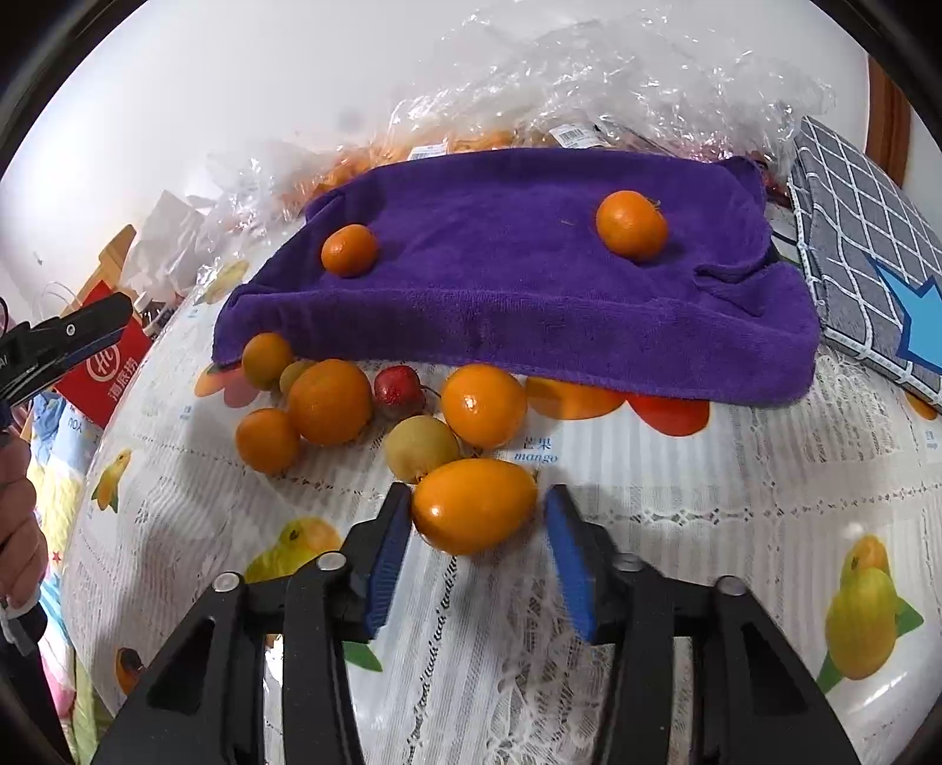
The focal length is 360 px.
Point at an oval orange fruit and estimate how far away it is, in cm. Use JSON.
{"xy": [474, 506], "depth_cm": 10.3}
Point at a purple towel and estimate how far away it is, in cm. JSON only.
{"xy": [530, 283], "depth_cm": 19.3}
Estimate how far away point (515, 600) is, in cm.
10.9
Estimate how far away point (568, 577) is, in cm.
8.1
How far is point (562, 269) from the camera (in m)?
0.19
